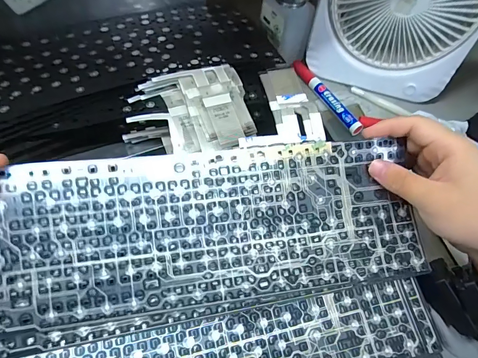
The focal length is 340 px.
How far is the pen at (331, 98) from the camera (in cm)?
44.9
